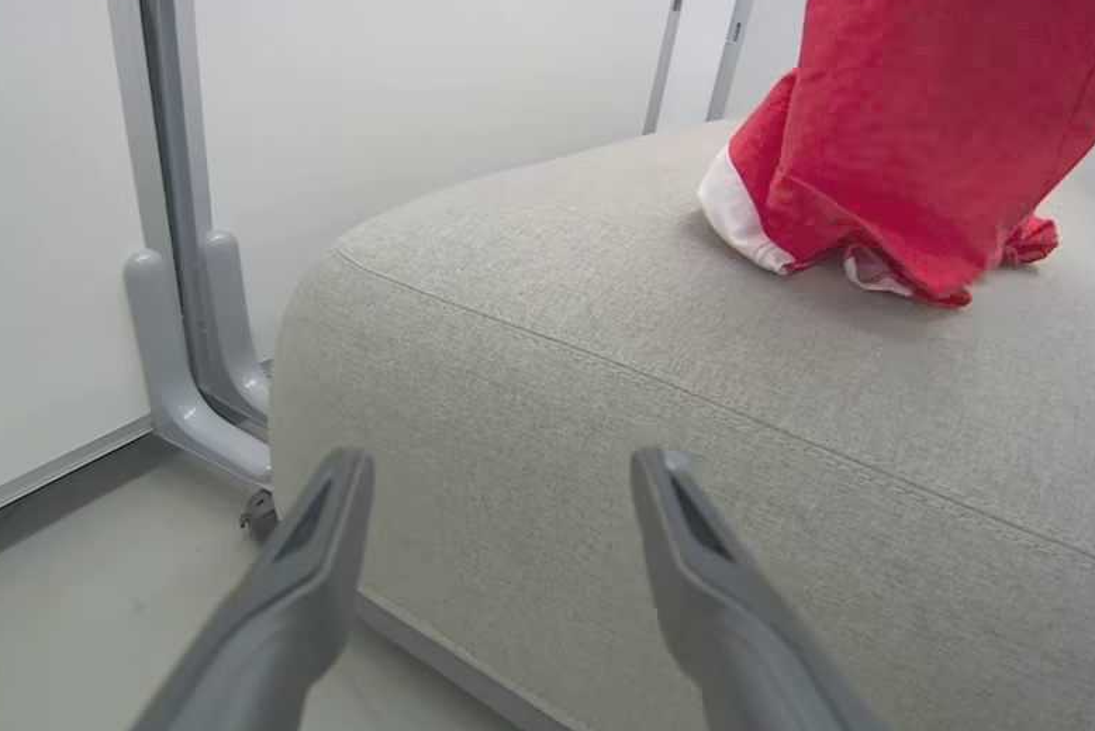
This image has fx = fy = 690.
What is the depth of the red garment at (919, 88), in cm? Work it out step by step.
True size ≈ 13.2 cm
Edge pixels: (803, 35), (1076, 161)
Apparent size = √((1076 - 803)² + (161 - 35)²) = 301 px
Depth = focal length × true size / apparent size = 690 × 13.2 / 301 = 30.3 cm
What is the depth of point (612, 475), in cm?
32.3
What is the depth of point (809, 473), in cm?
28.7
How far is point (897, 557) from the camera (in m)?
0.271
